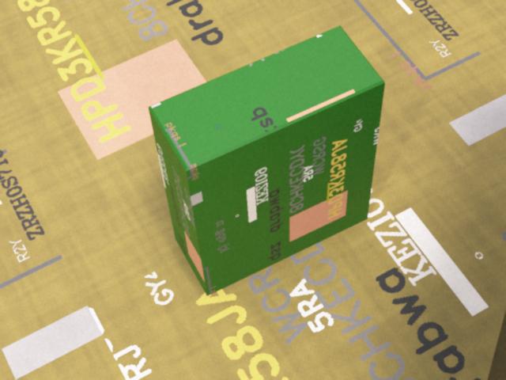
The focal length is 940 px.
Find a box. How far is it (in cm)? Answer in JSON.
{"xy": [269, 157], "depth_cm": 31.7}
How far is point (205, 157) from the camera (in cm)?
30.1
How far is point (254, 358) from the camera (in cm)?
36.0
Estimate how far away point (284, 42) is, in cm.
44.7
